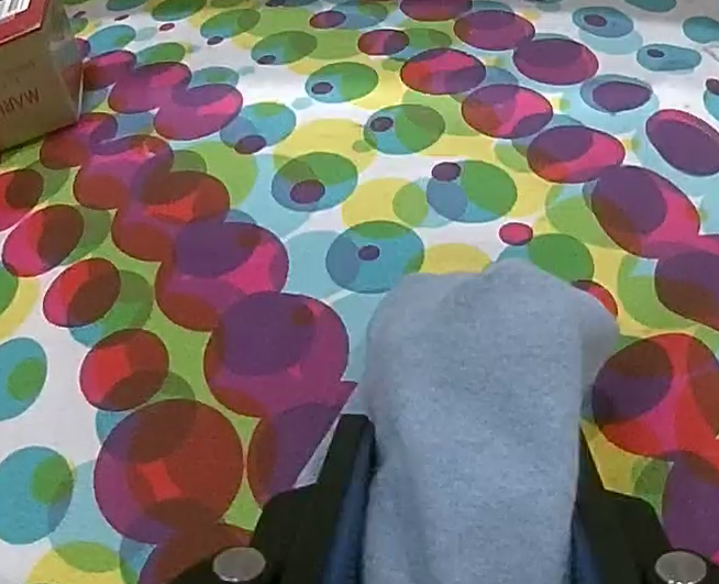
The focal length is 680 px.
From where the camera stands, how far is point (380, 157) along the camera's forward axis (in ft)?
0.641

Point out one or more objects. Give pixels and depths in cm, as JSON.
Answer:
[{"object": "spotted tablecloth", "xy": [356, 160], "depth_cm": 19.5}, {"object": "light blue sock", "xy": [477, 489], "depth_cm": 8.8}, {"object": "brown MARUBI box", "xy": [10, 66], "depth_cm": 19.4}]

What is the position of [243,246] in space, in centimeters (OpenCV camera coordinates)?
(-3.1, -1.2, 17.9)

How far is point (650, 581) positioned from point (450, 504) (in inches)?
1.13

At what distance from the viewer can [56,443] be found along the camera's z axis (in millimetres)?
146

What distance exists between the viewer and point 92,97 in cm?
23.4

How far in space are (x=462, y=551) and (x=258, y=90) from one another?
0.180 m

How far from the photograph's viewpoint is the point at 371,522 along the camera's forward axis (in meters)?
0.094

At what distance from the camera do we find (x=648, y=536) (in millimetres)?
78

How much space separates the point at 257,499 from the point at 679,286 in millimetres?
112

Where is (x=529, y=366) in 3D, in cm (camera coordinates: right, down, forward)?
(2.5, 1.1, 9.8)

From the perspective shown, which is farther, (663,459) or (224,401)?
(224,401)

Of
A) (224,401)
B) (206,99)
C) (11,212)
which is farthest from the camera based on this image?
(206,99)

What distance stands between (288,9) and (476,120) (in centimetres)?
10.7

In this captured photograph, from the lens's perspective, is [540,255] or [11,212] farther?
[11,212]

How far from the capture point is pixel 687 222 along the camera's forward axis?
168 mm

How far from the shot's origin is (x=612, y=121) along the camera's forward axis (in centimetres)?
19.6

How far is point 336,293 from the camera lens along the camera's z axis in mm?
166
